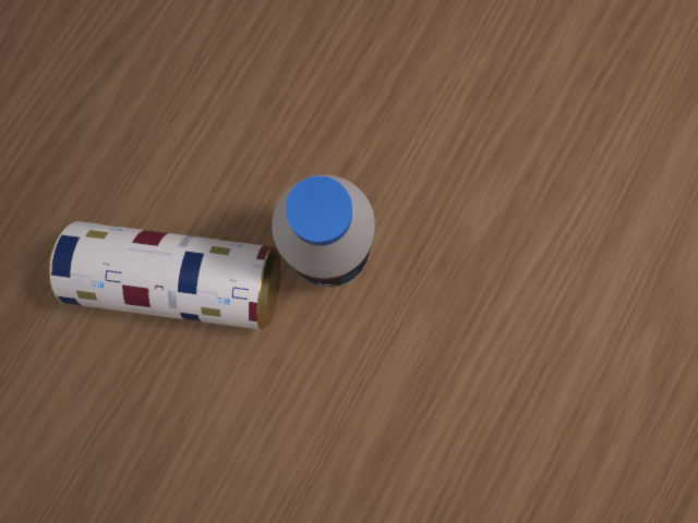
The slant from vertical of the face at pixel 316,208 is 90°.
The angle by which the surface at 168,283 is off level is 14°.
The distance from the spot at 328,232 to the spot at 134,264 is 14.1 cm.
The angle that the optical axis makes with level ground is 83°.
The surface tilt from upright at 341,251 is 28°.
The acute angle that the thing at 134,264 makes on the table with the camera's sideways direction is 8°.
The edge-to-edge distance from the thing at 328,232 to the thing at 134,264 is 0.5 cm.
